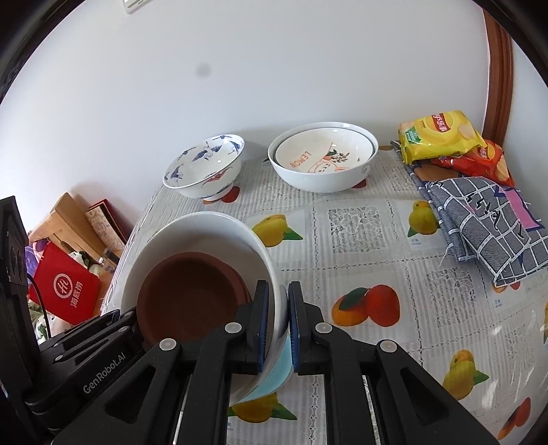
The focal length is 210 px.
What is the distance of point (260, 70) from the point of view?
13.19 inches

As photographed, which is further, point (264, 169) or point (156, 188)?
point (156, 188)

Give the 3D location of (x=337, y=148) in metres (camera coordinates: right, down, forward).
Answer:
(0.123, -0.178, 0.403)

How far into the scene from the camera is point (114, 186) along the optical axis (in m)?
0.55

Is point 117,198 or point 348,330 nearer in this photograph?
point 348,330

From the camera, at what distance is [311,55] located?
1.001 feet

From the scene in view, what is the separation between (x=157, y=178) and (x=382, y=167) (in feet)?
1.94

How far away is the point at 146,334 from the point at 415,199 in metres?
0.39

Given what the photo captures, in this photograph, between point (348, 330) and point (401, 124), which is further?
point (401, 124)

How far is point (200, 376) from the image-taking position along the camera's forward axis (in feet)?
0.17

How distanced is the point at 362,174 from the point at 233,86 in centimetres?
32.1

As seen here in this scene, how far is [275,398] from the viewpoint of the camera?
181mm

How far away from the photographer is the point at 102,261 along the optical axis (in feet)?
1.83

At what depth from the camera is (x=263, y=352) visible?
7.2 centimetres

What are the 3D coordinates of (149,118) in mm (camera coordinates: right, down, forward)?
(-326, -291, 402)

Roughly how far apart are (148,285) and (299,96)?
435 millimetres

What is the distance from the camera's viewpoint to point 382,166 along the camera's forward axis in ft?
1.23

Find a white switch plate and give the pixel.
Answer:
(135,3)
